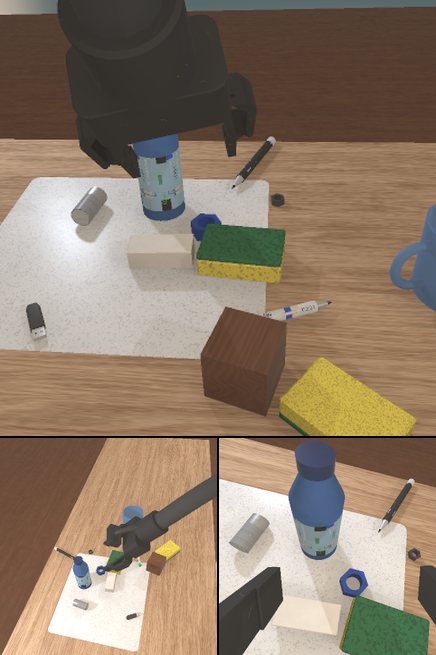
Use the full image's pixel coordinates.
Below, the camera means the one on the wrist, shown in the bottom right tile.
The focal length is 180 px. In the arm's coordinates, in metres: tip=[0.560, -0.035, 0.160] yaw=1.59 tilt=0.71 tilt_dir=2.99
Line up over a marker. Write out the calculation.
Marker: at (396, 504)
Where the gripper would land if it went straight down: (338, 603)
Error right in the picture ≈ 0.097 m
Error up in the picture ≈ 0.163 m
Picture right, in the arm's axes = (cos(yaw), sin(yaw)) = (cos(1.59), sin(1.59)) = (-0.019, 1.000)
Picture up, in the arm's axes = (-sin(yaw), cos(yaw)) = (-1.000, -0.019)
Move = error right × picture right + error up × picture up = 0.097 × (-0.019, 1.000) + 0.163 × (-1.000, -0.019) = (-0.165, 0.094) m
Goal = tip + move = (0.560, -0.035) + (-0.165, 0.094) = (0.395, 0.059) m
Distance to move = √((-0.165)² + 0.094²) = 0.190 m
Lined up before moving (within 0.02 m)? 0.190 ≥ 0.02, so no
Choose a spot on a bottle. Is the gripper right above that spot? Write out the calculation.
Bottle: at (316, 500)
Where the gripper would land if it went straight down: (338, 603)
Error right in the picture ≈ -0.028 m
Error up in the picture ≈ 0.069 m
Picture right, in the arm's axes = (cos(yaw), sin(yaw)) = (cos(1.59), sin(1.59)) = (-0.019, 1.000)
Picture up, in the arm's axes = (-sin(yaw), cos(yaw)) = (-1.000, -0.019)
Move = error right × picture right + error up × picture up = -0.028 × (-0.019, 1.000) + 0.069 × (-1.000, -0.019) = (-0.068, -0.029) m
Goal = tip + move = (0.560, -0.035) + (-0.068, -0.029) = (0.492, -0.064) m
Distance to move = √((-0.068)² + (-0.029)²) = 0.074 m
Lined up (within 0.02 m)? 0.074 ≥ 0.02, so no
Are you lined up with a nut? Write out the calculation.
Nut: at (357, 576)
Where the gripper would land if it went straight down: (338, 603)
Error right in the picture ≈ 0.026 m
Error up in the picture ≈ 0.037 m
Picture right, in the arm's axes = (cos(yaw), sin(yaw)) = (cos(1.59), sin(1.59)) = (-0.019, 1.000)
Picture up, in the arm's axes = (-sin(yaw), cos(yaw)) = (-1.000, -0.019)
Move = error right × picture right + error up × picture up = 0.026 × (-0.019, 1.000) + 0.037 × (-1.000, -0.019) = (-0.037, 0.025) m
Goal = tip + move = (0.560, -0.035) + (-0.037, 0.025) = (0.523, -0.010) m
Distance to move = √((-0.037)² + 0.025²) = 0.045 m
Lined up (within 0.02 m)? 0.045 ≥ 0.02, so no
